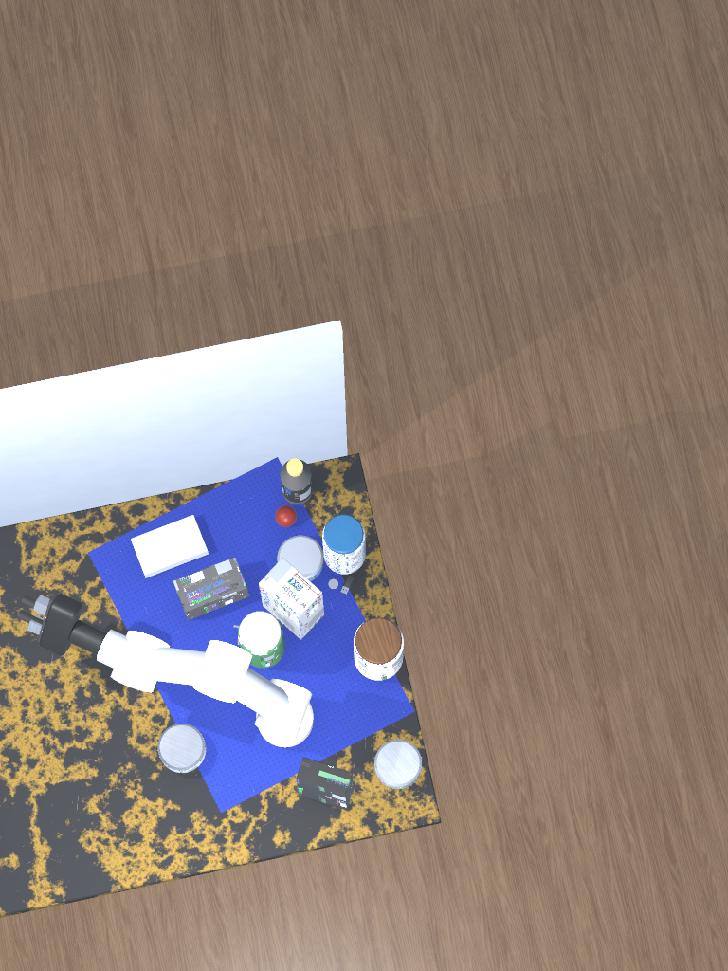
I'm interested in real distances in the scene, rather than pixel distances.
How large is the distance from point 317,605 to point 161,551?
0.33 meters

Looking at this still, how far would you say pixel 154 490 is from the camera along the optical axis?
526.3 centimetres

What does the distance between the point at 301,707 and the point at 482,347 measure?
52.73 inches

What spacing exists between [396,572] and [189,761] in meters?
1.01

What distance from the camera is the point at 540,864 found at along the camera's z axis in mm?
5161

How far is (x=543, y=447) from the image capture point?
17.755ft

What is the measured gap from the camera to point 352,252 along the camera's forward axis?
218.08 inches

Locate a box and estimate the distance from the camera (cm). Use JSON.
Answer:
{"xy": [170, 546], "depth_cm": 457.5}

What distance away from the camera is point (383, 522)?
5.37 meters

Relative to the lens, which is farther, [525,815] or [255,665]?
[525,815]

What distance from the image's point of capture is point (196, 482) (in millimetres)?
5270

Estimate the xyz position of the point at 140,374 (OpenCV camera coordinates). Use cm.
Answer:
(-40.8, -20.4, 454.9)

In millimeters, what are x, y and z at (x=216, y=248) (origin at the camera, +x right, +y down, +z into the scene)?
(-329, -527, 5543)

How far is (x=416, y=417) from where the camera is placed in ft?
17.82

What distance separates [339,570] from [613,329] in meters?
1.21

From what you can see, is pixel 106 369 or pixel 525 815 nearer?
pixel 106 369

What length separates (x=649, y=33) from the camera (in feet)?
18.65

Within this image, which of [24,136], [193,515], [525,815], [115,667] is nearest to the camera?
[115,667]
